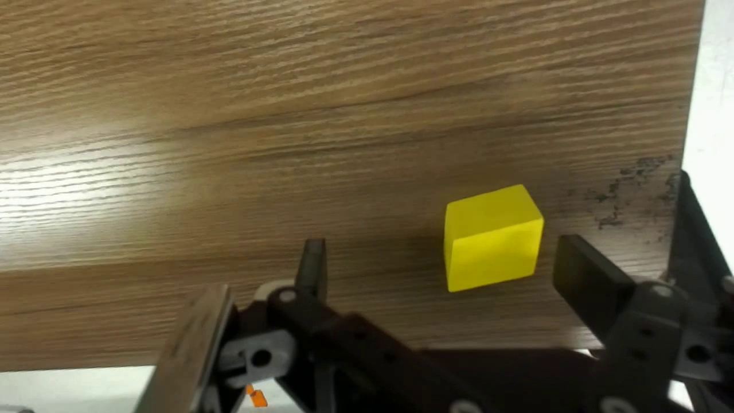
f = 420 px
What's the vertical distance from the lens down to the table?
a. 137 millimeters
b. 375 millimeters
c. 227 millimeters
c.
